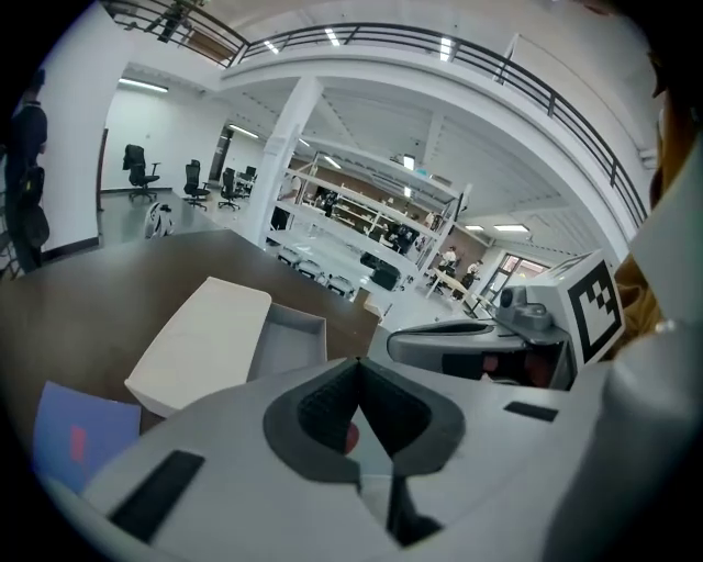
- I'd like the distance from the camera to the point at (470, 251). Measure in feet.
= 15.3
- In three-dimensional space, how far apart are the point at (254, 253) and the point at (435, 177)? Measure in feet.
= 5.5
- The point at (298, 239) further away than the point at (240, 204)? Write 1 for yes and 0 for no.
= 0
